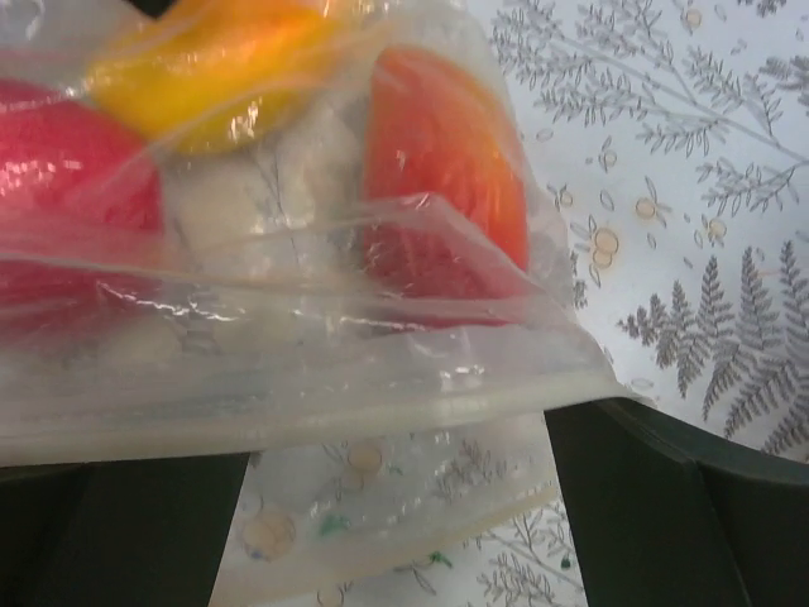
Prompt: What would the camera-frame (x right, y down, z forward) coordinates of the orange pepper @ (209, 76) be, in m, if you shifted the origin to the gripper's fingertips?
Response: [-0.070, -0.104, 0.030]

